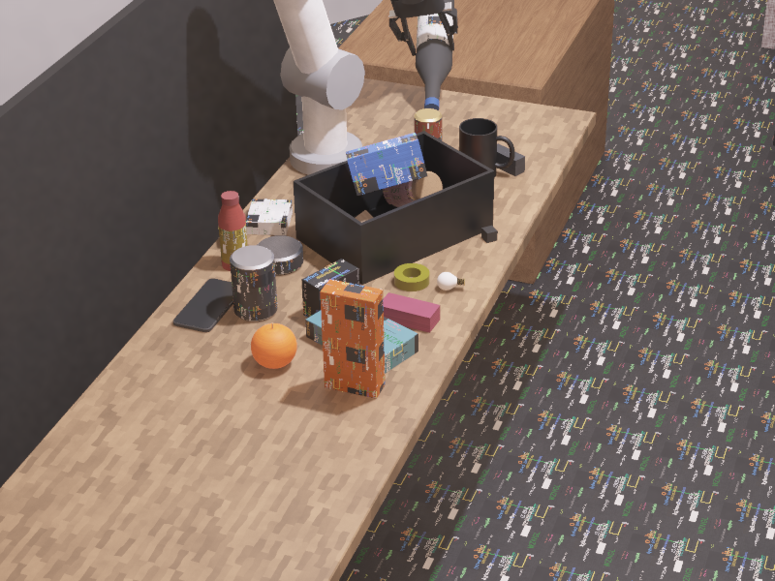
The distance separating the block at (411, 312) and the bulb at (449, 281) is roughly 12 centimeters.
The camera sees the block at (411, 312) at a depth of 264 centimeters.
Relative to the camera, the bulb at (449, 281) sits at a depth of 273 centimeters.
